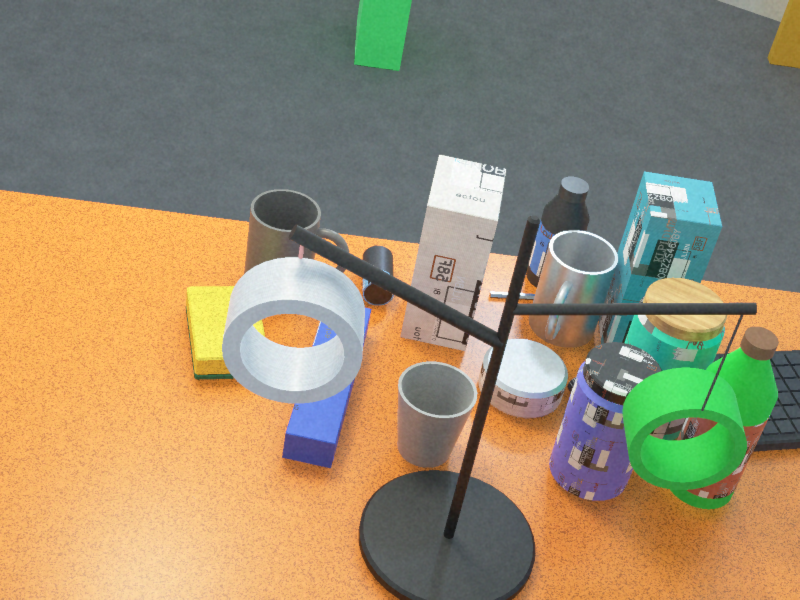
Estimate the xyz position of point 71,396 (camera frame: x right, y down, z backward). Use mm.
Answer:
(-304, 89, -1254)

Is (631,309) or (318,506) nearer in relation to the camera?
(631,309)

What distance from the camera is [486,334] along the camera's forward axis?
1.02m

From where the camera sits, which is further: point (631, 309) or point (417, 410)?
point (417, 410)

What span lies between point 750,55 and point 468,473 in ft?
9.56

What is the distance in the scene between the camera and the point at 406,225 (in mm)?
2918

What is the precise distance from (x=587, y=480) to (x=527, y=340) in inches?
7.20

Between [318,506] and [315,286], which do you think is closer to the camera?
[315,286]

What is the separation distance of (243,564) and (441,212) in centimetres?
37.8

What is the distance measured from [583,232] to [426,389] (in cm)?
26.6

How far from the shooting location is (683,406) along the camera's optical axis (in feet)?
3.52

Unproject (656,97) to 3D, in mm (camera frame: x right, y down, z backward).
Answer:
(664, -524, -3504)

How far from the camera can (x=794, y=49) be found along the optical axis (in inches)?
145.86

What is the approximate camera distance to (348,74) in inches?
132.15

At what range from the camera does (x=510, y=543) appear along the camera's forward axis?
1182mm

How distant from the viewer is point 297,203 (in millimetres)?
1398

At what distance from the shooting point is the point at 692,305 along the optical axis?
3.283 feet
